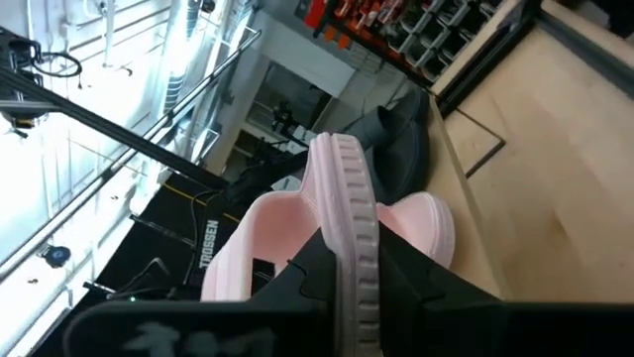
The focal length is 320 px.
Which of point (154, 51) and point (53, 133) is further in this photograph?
point (154, 51)

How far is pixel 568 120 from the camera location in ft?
1.295

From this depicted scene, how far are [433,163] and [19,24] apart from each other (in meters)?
3.402

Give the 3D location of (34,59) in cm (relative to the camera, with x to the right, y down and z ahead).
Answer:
(-210.1, -90.7, 235.6)

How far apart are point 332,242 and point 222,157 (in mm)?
4948

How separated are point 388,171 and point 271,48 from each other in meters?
4.951

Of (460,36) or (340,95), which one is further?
(340,95)

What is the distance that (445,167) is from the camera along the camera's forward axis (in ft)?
0.991

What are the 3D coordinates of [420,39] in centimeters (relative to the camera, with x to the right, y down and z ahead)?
(66.7, -92.7, 208.1)

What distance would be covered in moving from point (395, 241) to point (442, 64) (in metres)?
2.359

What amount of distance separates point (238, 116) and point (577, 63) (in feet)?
15.628

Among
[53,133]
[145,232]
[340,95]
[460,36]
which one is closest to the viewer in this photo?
[460,36]

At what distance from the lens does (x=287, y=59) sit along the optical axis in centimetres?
484.6

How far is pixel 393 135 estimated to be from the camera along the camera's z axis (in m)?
0.393

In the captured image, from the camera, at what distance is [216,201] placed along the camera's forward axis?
2.198ft

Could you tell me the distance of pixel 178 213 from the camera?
2.629m

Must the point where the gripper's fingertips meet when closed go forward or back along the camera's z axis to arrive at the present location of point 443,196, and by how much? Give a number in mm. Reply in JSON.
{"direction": "forward", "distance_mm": 173}

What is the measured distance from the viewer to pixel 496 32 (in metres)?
0.619

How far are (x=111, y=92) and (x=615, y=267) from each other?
444.5 cm

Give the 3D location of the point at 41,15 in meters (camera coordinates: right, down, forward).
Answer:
(-2.233, -1.339, 2.570)

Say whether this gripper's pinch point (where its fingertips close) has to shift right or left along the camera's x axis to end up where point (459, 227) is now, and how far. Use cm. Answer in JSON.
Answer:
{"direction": "right", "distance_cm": 9.7}

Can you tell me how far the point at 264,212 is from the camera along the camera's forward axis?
0.498 ft

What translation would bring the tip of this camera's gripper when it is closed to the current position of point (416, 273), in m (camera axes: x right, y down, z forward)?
(0.011, 0.001, -0.041)

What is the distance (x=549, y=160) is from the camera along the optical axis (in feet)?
1.278

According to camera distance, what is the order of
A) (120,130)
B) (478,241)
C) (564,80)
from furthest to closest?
(120,130), (564,80), (478,241)

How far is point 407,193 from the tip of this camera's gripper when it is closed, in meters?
0.218

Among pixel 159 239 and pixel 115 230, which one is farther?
pixel 115 230
